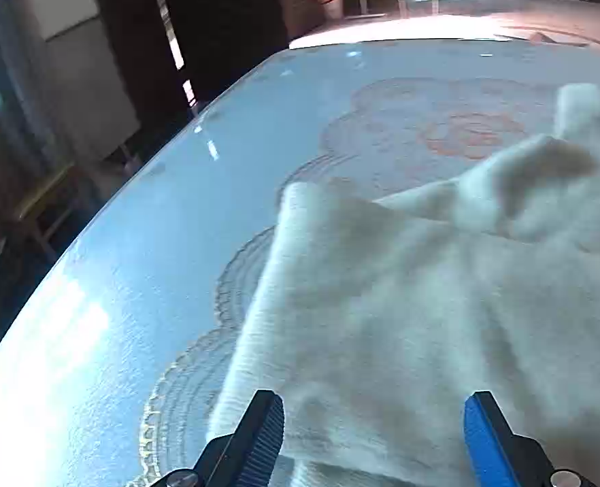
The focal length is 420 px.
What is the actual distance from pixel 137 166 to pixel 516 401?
111.39 inches

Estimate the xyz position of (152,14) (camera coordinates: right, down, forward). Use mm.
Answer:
(-1201, -1773, 2751)

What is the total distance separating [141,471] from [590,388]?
211 mm

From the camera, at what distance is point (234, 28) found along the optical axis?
2.864 meters

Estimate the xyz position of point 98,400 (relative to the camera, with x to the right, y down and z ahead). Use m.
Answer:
(-0.120, 0.085, 0.209)

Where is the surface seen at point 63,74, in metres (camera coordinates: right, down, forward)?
(-1.481, -1.051, 2.115)

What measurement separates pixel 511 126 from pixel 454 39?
1.134 ft

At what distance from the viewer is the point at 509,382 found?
0.499 feet

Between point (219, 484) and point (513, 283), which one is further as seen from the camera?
point (513, 283)

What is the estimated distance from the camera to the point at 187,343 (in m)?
0.223

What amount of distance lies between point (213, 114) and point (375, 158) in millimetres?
274

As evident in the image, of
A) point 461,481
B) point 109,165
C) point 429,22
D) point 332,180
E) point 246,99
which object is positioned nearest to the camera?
point 461,481

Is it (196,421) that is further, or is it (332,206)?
(332,206)

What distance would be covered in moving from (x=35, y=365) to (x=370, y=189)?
0.900 ft

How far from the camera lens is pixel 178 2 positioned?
279.0 centimetres

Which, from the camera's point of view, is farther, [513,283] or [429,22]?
[429,22]

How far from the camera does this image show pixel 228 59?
306.2 centimetres

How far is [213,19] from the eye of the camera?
284.3cm

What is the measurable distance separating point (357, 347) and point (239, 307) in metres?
0.078

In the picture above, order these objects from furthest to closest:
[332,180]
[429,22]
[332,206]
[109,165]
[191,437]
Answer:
1. [429,22]
2. [109,165]
3. [332,180]
4. [332,206]
5. [191,437]

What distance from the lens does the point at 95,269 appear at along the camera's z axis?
12.24 inches

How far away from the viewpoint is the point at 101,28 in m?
2.341

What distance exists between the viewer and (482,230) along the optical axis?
228 millimetres
